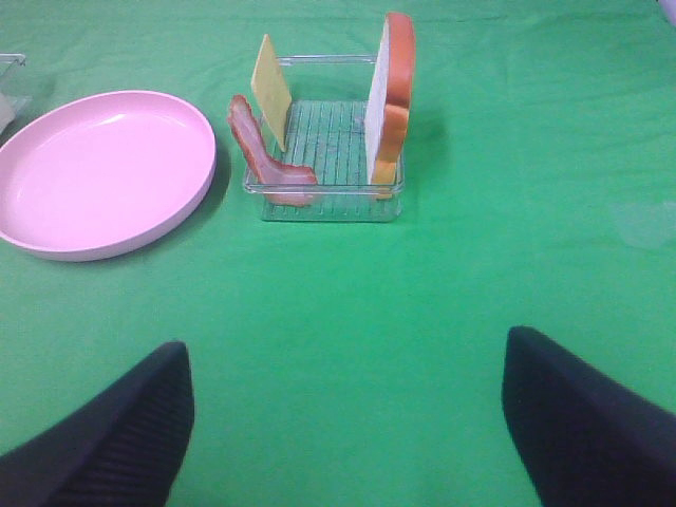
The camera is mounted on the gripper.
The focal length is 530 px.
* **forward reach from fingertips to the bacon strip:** 35.9 centimetres
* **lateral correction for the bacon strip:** 5.8 centimetres left
